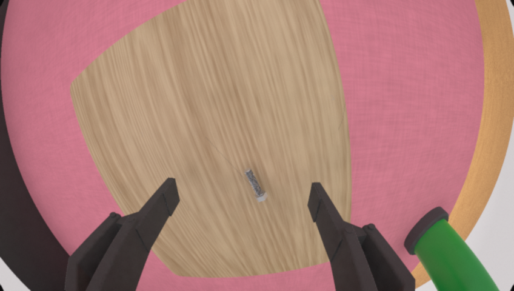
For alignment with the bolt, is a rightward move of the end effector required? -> yes
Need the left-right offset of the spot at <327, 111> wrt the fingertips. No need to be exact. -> right by 6 cm
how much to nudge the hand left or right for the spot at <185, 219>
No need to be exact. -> left by 6 cm
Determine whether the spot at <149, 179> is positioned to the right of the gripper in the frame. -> no
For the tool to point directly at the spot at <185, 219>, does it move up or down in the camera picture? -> down
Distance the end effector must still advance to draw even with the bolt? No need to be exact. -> ~1 cm
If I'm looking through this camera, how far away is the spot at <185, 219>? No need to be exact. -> ~17 cm
